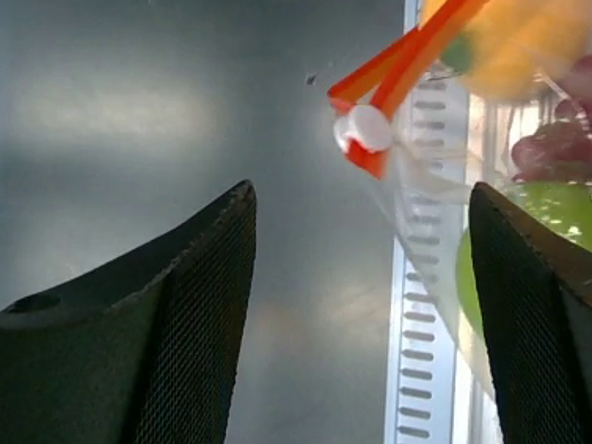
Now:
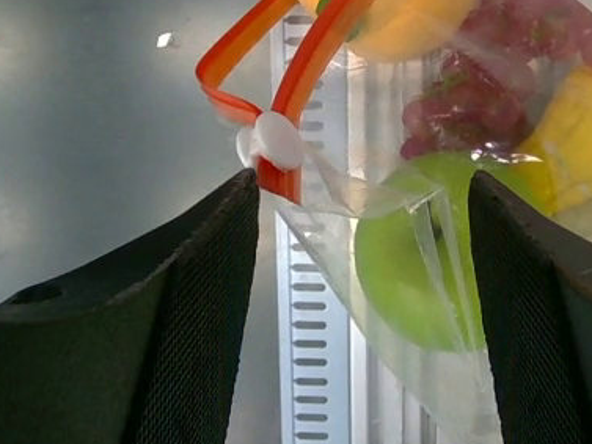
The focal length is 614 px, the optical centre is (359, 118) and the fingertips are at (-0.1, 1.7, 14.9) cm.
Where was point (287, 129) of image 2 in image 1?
[377, 117]
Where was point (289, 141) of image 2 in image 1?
[377, 127]
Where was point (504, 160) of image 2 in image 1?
out of view
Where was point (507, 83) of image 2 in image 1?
out of view
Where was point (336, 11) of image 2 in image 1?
[434, 31]
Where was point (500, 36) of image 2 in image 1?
out of view
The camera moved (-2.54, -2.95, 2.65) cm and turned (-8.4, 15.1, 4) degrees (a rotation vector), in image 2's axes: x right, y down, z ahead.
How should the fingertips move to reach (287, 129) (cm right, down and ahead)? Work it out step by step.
Same point in image 1: (377, 117)
Lens distortion: small
With the camera's turn undone = (377, 117) rotated by (8.4, -15.1, -4) degrees = (208, 29)
Parallax in y = 29 - 129 = -100 px
Pixels from centre = 29 - 118 = -89 px
Depth = (focal length * move down - pixels from centre * move ahead) / parallax = (614 * (-2.95) - (-89) * 2.65) / (-100) = (-1811.3 - (-235.85)) / (-100) = -1575.45 / (-100) = 15.8 cm
Right of the camera = (x - centre x) * depth / focal length = (287 - 359) * 15.8 / 614 = -1.9 cm
Down from the camera = (y - centre y) * depth / focal length = (129 - 118) * 15.8 / 614 = 0.3 cm
Offset = (right, down, depth) - fingertips = (-1.9, 0.3, 15.8) - (-0.1, 1.7, 14.9) = (-1.8, -1.4, 0.9) cm
Is that point where the fingertips would close? no
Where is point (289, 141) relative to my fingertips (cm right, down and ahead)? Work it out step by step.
Same point in image 1: (377, 127)
Lens distortion: small
With the camera's turn undone = (377, 127) rotated by (8.4, -15.1, -4) degrees = (209, 40)
Parallax in y = 40 - 141 = -101 px
Pixels from centre = 40 - 118 = -78 px
Depth = (focal length * move down - pixels from centre * move ahead) / parallax = (614 * (-2.95) - (-78) * 2.65) / (-101) = (-1811.3 - (-206.7)) / (-101) = -1604.6 / (-101) = 15.9 cm
Right of the camera = (x - centre x) * depth / focal length = (289 - 359) * 15.9 / 614 = -1.8 cm
Down from the camera = (y - centre y) * depth / focal length = (141 - 118) * 15.9 / 614 = 0.6 cm
Offset = (right, down, depth) - fingertips = (-1.8, 0.6, 15.9) - (-0.1, 1.7, 14.9) = (-1.7, -1.1, 1.0) cm
Is that point where the fingertips would close? maybe
